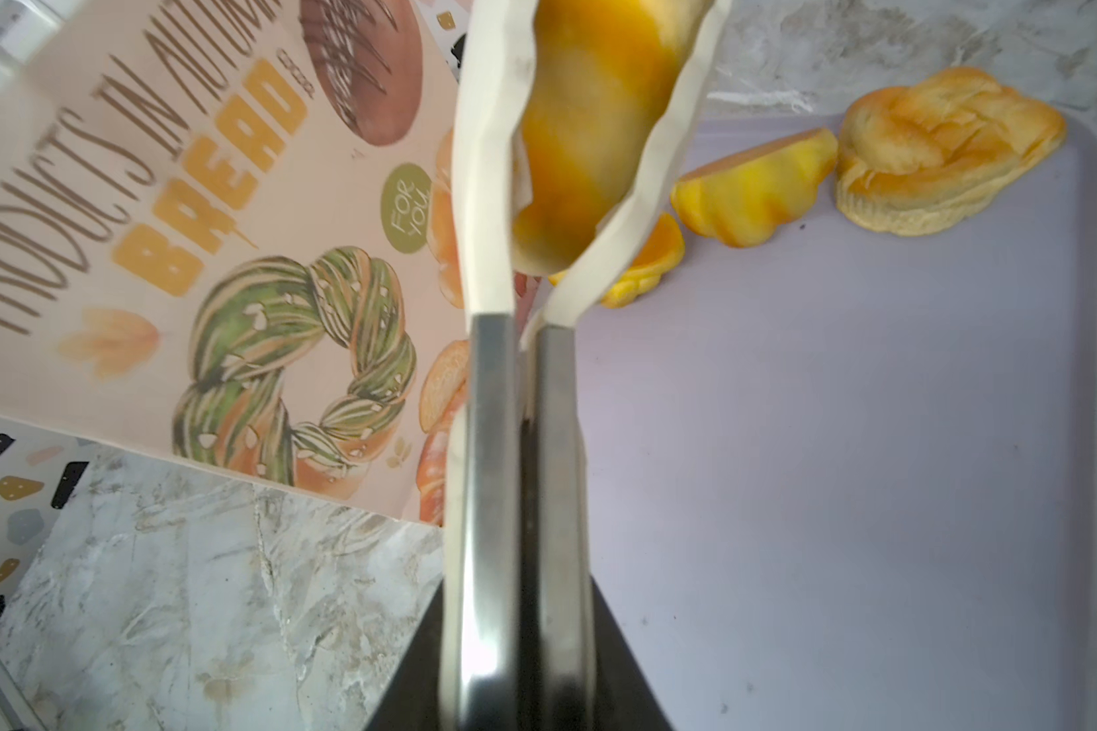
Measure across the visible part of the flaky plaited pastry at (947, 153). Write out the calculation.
Actual size ≈ 7.1 cm
Edge pixels: (926, 80), (966, 217)
Size in the image = √((966 − 926)² + (217 − 80)²) = 143 px
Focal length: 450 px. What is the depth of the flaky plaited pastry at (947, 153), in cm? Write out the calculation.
Depth = focal length × actual size / size in the image = 450 × 7.1 / 143 = 22.3 cm
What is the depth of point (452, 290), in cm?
25.5
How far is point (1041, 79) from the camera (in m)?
0.266
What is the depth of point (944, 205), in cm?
22.9
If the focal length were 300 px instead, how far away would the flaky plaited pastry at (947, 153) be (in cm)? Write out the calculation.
Depth = focal length × actual size / size in the image = 300 × 7.1 / 143 = 14.9 cm
